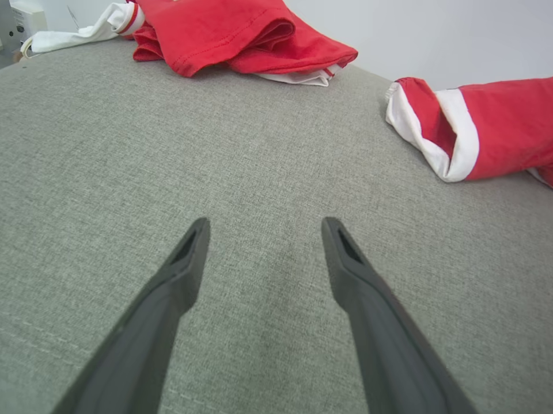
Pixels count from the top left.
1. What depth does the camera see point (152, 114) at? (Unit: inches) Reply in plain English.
The camera sees point (152, 114) at a depth of 7.6 inches.
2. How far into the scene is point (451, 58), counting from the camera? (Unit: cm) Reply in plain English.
In camera coordinates, point (451, 58) has a depth of 51.0 centimeters.
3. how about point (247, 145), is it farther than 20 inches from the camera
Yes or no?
no
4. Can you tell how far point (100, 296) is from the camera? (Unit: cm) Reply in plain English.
The z-distance from the camera to point (100, 296) is 12.4 centimeters.
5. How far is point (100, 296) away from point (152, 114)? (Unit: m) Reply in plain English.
The segment joining point (100, 296) and point (152, 114) has a length of 0.127 meters.
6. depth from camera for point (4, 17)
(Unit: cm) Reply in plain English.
The distance from the camera to point (4, 17) is 58.7 centimeters.
